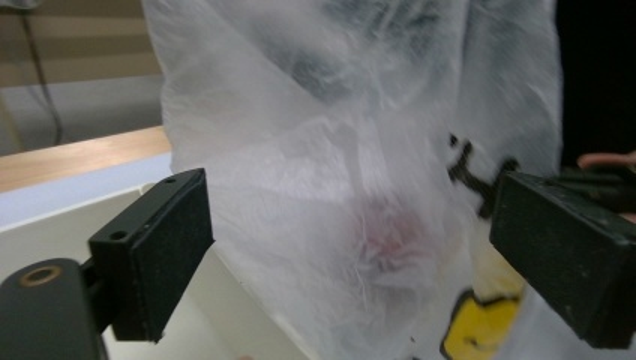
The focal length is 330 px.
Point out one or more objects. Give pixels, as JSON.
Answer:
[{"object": "bag", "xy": [353, 180]}]

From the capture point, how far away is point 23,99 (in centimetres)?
122.2

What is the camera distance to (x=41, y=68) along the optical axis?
3.803 feet

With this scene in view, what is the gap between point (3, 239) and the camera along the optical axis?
0.185 m

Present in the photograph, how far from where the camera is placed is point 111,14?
1.240 metres

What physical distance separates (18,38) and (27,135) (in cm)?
42.5

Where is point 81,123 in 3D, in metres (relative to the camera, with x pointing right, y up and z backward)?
(-1.140, 0.273, -1.556)

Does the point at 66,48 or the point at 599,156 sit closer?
the point at 599,156

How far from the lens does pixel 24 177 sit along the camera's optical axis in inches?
13.95

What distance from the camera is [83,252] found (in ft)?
0.725

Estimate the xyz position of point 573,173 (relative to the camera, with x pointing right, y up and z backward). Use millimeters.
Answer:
(190, 5, -240)

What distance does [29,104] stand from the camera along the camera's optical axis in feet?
4.143

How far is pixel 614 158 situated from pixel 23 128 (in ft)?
5.803

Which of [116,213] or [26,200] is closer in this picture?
[116,213]

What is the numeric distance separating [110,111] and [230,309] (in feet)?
5.940

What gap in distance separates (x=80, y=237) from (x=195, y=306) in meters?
0.093

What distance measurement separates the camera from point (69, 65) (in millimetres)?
1216

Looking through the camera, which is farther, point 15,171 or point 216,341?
point 15,171
